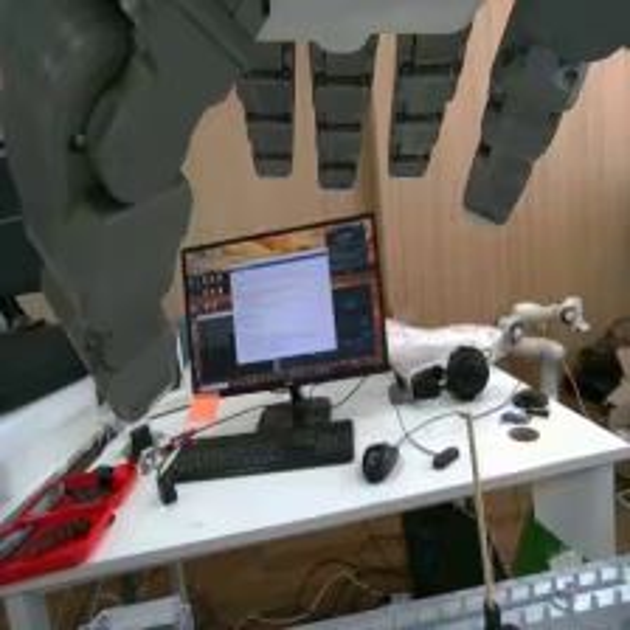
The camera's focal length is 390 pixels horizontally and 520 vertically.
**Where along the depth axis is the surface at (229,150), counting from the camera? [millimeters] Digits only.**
2573

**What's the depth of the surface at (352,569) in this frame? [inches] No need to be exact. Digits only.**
65

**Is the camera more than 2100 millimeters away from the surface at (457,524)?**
no

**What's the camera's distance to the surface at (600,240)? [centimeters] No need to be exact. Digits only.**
269

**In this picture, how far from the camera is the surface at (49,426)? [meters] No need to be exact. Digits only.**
1.04

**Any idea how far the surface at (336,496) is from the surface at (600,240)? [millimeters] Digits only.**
2840

